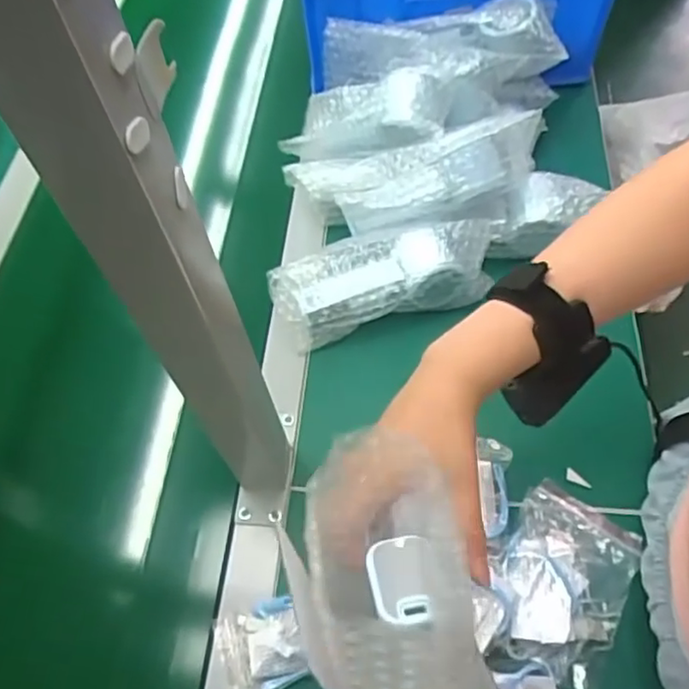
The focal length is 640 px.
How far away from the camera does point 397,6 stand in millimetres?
648

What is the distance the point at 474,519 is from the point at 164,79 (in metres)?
0.244

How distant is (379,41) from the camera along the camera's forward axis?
64.5cm

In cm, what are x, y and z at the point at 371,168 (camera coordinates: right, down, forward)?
(2.5, -16.3, 59.2)

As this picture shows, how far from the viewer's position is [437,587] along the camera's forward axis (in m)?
0.259

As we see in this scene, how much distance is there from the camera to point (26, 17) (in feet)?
0.597

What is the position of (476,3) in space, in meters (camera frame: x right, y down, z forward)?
(0.135, -0.347, 0.649)

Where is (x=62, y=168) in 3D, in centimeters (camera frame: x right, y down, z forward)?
(-10.2, -6.4, 23.2)

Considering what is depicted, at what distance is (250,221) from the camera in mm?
1724

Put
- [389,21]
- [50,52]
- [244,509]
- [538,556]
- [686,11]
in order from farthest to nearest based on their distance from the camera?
[686,11] > [389,21] > [244,509] > [538,556] > [50,52]

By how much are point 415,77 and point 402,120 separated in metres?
0.042

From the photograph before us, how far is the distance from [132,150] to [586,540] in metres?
0.426

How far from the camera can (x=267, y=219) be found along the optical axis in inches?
67.37

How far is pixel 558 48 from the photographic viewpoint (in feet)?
2.032

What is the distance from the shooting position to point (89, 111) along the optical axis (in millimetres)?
211

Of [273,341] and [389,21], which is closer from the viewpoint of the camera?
[273,341]

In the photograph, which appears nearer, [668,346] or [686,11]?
[668,346]

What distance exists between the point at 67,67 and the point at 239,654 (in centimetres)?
40.5

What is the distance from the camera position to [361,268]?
0.573 metres

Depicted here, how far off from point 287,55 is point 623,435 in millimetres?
915

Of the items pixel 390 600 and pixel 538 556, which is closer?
pixel 390 600

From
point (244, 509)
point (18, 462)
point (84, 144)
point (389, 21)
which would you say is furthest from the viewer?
point (18, 462)

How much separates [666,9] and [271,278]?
230.0cm
